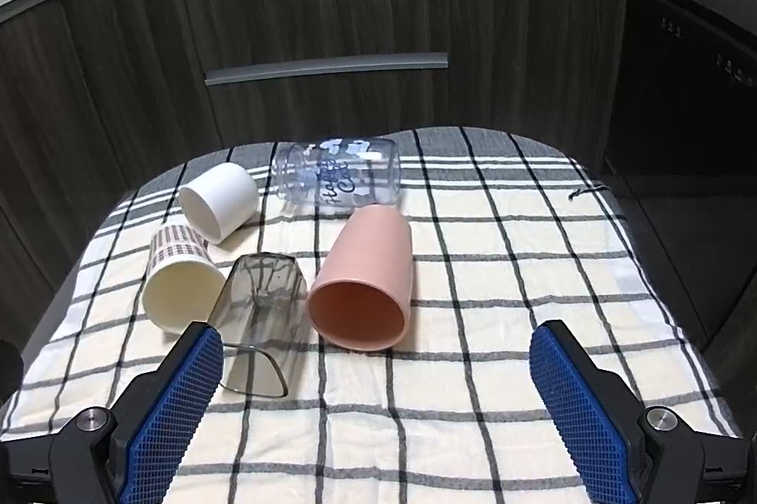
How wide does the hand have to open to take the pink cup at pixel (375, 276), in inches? Best guess: 2.7 in.
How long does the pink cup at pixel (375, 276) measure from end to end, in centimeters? around 11.8 cm
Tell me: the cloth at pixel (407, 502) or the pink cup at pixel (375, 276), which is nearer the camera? Closer: the cloth
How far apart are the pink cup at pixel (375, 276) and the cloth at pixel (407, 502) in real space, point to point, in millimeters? Around 153 mm, point to point.
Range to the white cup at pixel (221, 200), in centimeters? It's about 41.7 cm away.
